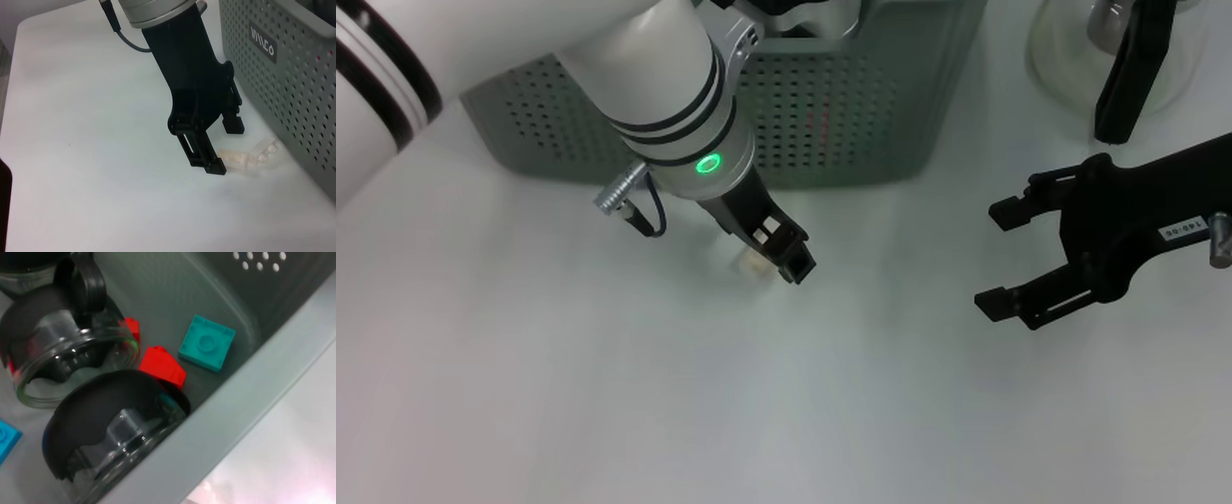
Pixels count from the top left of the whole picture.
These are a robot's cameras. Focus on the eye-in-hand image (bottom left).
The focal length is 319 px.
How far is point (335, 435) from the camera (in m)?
0.23
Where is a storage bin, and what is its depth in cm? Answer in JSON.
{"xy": [236, 425], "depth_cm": 6.8}
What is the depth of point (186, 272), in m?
0.26
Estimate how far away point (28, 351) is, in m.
0.16
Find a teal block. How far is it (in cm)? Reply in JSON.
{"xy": [208, 344], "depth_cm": 23.2}
